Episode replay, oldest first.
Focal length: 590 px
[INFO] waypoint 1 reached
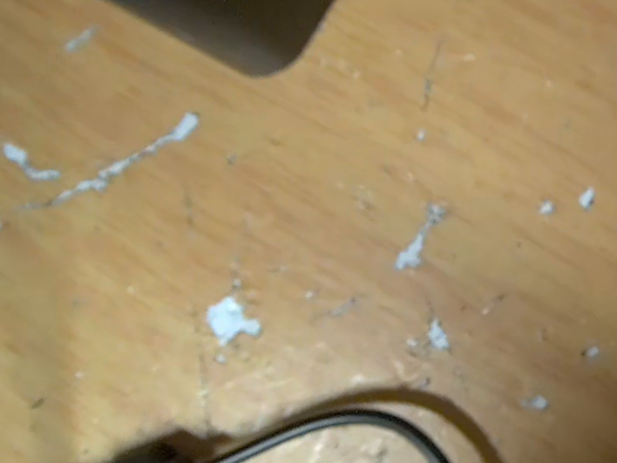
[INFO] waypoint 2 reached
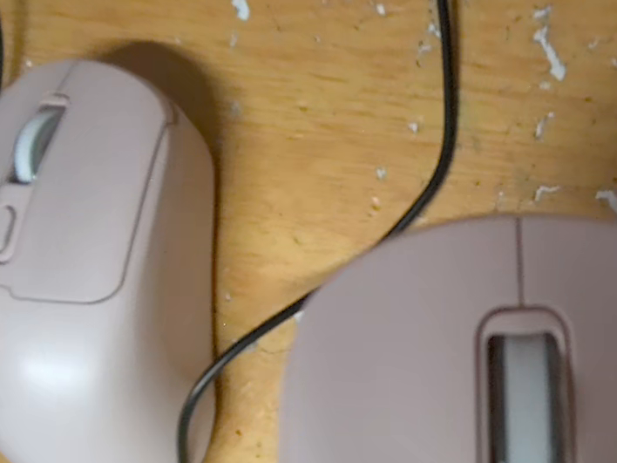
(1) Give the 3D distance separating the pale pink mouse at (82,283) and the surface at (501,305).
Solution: 11.4 cm.
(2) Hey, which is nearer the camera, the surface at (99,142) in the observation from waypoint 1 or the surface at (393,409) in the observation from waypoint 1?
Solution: The surface at (393,409) in the observation from waypoint 1.
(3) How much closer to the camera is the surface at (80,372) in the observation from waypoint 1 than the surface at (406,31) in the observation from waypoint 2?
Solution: 2.1 cm.
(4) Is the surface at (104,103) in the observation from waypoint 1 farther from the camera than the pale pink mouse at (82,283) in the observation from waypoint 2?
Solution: No.
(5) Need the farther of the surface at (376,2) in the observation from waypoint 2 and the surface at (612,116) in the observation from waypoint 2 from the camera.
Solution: The surface at (376,2) in the observation from waypoint 2.
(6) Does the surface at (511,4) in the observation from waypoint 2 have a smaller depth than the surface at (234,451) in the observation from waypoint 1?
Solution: No.
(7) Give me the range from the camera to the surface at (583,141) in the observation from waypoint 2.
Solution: 12.0 cm.
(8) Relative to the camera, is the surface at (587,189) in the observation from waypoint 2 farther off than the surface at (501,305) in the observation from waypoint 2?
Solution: Yes.
